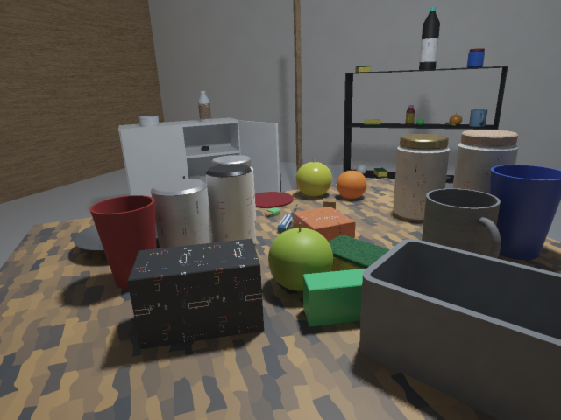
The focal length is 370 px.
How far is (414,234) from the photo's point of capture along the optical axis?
0.592m

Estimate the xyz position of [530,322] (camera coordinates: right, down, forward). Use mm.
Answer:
(224, 101, 331)

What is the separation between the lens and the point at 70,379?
0.321 metres

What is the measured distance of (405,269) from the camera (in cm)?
39.1

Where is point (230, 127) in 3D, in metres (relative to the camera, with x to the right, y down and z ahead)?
(-0.306, -0.511, 2.285)

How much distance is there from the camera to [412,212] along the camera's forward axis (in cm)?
63.5

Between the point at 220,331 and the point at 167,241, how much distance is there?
176 mm

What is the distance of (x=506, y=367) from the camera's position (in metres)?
0.256

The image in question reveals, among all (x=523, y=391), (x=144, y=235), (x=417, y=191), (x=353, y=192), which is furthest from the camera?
(x=353, y=192)

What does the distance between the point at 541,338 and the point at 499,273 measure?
10.8 centimetres

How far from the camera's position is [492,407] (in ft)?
0.887

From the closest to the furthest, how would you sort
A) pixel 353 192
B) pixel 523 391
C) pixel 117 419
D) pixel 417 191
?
pixel 523 391, pixel 117 419, pixel 417 191, pixel 353 192

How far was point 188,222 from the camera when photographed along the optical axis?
1.591 ft

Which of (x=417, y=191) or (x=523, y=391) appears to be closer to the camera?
(x=523, y=391)

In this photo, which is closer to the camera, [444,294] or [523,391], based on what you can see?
[523,391]

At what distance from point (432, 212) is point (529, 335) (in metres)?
0.252

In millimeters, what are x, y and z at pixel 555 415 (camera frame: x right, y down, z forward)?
(181, 135, 243)

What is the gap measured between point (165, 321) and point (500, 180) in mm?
440

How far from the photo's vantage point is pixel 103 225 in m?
0.424

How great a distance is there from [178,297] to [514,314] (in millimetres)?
309

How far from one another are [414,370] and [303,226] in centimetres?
31.3

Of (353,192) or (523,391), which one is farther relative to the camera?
(353,192)

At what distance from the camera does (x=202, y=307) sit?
35.2 cm
